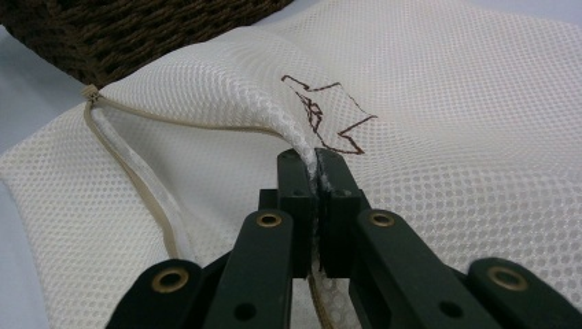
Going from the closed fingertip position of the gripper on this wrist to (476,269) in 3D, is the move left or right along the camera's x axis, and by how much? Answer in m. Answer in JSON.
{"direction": "right", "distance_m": 0.028}

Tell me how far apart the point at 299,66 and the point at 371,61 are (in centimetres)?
6.2

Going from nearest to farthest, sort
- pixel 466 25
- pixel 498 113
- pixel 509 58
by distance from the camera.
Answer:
1. pixel 498 113
2. pixel 509 58
3. pixel 466 25

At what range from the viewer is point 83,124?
0.528 ft

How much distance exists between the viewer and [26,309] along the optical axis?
14.1cm

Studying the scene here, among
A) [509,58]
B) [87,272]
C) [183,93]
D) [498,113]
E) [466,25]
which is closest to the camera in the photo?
[87,272]

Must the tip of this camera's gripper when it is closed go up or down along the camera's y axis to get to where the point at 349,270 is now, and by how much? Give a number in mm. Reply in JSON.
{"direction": "down", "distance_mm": 22}

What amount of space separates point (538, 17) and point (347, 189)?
0.272 meters

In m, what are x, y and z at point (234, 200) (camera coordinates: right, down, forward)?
(-0.026, 0.017, 0.139)

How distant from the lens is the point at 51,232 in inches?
5.38

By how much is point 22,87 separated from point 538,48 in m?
0.443

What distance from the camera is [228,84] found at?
0.126 meters

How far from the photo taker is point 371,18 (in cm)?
27.5

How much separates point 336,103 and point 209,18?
14.9 centimetres

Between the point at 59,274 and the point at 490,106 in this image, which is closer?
the point at 59,274

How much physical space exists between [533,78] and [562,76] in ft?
0.055

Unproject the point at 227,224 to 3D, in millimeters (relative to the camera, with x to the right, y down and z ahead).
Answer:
(-29, 28, 137)

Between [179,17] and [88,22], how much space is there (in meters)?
0.067

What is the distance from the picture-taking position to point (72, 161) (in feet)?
0.509

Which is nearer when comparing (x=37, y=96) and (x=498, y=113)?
(x=498, y=113)

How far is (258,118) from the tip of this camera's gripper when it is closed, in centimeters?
3.5

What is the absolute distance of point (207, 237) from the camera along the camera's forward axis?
135 millimetres

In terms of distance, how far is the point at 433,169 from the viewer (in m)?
0.126

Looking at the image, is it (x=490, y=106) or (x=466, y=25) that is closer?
(x=490, y=106)

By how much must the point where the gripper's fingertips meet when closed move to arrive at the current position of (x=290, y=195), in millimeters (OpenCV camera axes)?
(-9, 2, -34)

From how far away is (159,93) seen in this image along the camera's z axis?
150mm

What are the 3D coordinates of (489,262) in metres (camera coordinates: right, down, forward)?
(0.040, 0.020, 0.059)
